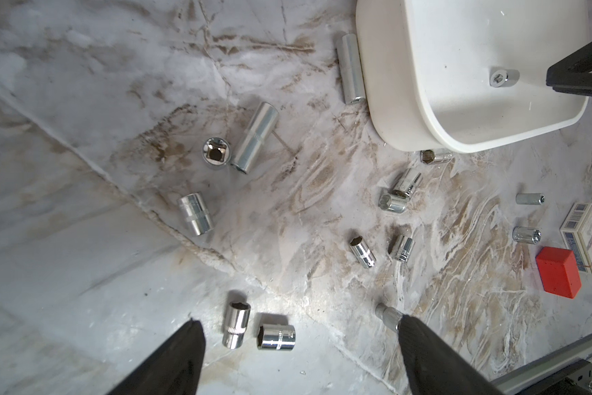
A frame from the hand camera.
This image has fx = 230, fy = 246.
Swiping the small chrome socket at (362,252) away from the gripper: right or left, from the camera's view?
right
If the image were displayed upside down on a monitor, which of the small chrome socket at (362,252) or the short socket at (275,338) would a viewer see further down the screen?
the small chrome socket
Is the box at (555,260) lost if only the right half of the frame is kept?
no
